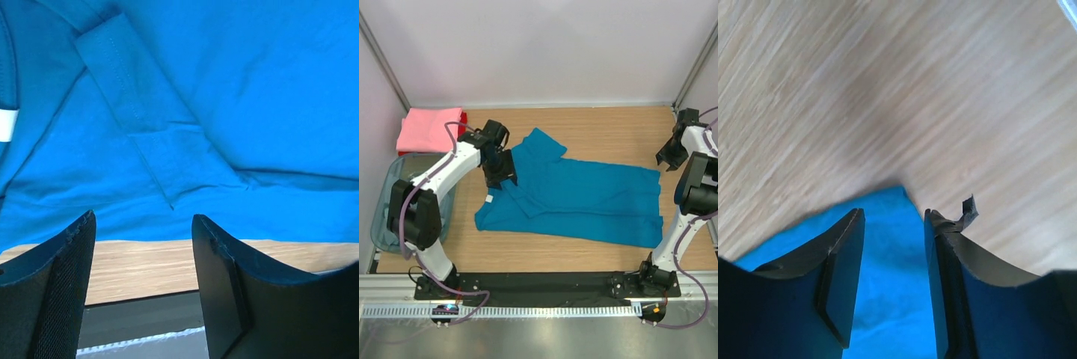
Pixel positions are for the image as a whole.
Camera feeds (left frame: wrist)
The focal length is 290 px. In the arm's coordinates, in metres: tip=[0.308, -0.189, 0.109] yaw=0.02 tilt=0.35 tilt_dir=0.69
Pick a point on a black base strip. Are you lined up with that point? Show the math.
Black base strip: pixel (137, 314)
Spot straight below the gripper: (111, 130)
Offset right in the picture ≈ 0.013 m
Offset up in the picture ≈ -0.295 m
Picture right, in the arm's axes = (cos(yaw), sin(yaw)) = (cos(0.02), sin(0.02)) = (1.000, 0.020)
Picture up, in the arm's axes = (-sin(yaw), cos(yaw)) = (-0.020, 1.000)
Move = offset right × picture right + offset up × picture up = 0.013 × (1.000, 0.020) + (-0.295) × (-0.020, 1.000) = (0.019, -0.295) m
Target = tip + move = (0.308, -0.189) + (0.019, -0.295) = (0.327, -0.484) m
Length of the move = √(0.019² + (-0.295)²) = 0.296 m
Lined up (within 0.02 m)? 0.296 ≥ 0.02, so no
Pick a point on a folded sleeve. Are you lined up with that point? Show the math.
Folded sleeve: pixel (159, 142)
Spot straight below the gripper: (111, 130)
Offset right in the picture ≈ 0.038 m
Offset up in the picture ≈ -0.015 m
Picture right, in the arm's axes = (cos(yaw), sin(yaw)) = (cos(0.02), sin(0.02)) = (1.000, 0.020)
Picture up, in the arm's axes = (-sin(yaw), cos(yaw)) = (-0.020, 1.000)
Move = offset right × picture right + offset up × picture up = 0.038 × (1.000, 0.020) + (-0.015) × (-0.020, 1.000) = (0.038, -0.014) m
Target = tip + move = (0.308, -0.189) + (0.038, -0.014) = (0.346, -0.203) m
Length of the move = √(0.038² + (-0.014)²) = 0.040 m
Lined up (within 0.02 m)? 0.040 ≥ 0.02, so no
